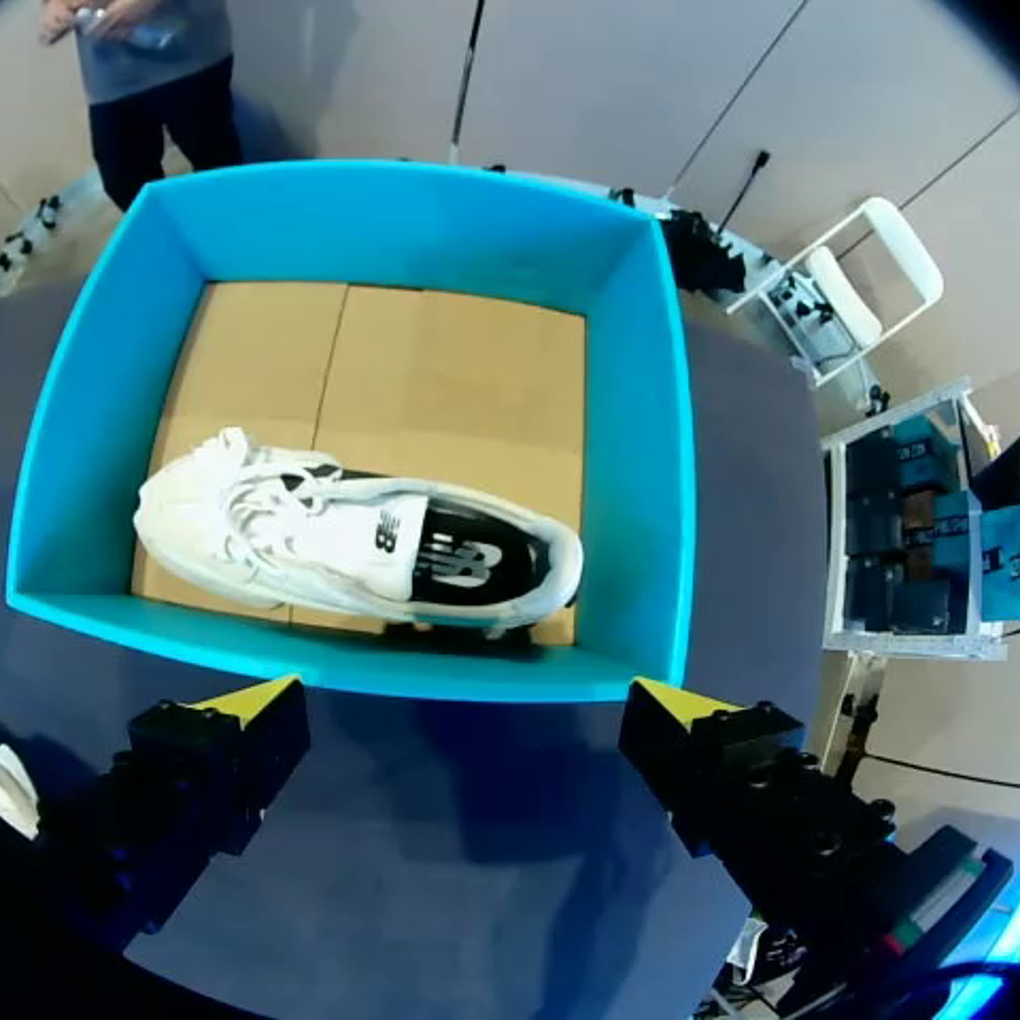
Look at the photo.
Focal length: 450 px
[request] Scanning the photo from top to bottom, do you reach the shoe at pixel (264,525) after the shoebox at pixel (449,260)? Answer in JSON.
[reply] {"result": "yes"}
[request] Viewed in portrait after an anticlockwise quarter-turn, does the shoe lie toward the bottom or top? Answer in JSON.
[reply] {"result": "bottom"}
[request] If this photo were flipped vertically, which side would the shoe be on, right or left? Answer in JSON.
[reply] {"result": "left"}
